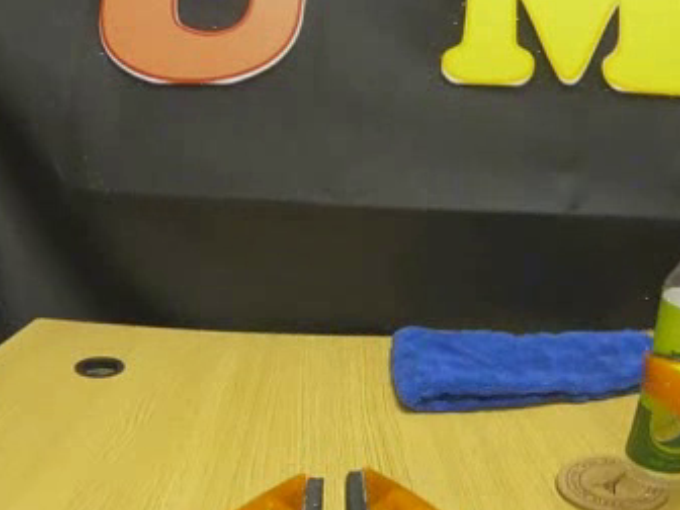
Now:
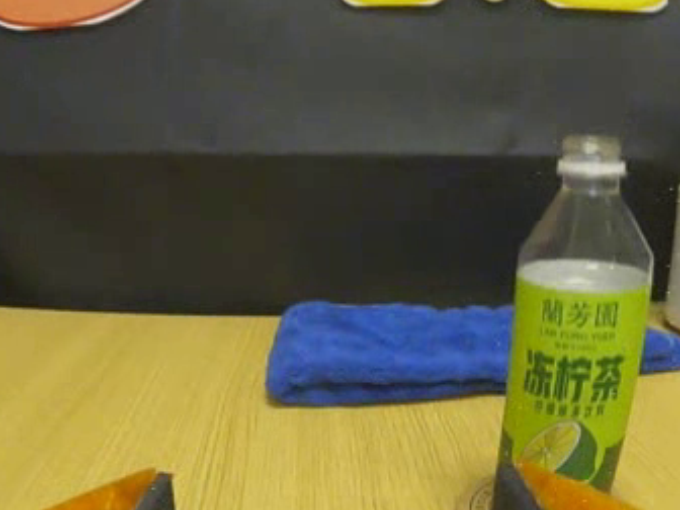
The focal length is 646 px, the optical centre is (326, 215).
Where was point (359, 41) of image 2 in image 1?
[457, 112]
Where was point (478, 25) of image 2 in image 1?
[555, 103]
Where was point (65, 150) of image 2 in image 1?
[201, 193]
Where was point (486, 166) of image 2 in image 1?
[557, 222]
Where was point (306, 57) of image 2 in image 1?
[413, 123]
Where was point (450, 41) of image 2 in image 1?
[531, 116]
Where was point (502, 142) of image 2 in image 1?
[570, 203]
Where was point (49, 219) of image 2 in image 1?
[183, 251]
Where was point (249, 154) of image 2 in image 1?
[366, 205]
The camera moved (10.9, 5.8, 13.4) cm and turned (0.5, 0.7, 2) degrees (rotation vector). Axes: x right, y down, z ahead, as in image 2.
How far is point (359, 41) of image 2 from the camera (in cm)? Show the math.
Match in image 1: (457, 112)
Lens distortion: too large to triangulate
Depth by eye ~ 59.9 cm
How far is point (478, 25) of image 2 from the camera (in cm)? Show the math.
Match in image 1: (555, 103)
Lens distortion: too large to triangulate
Depth by eye ~ 58.7 cm
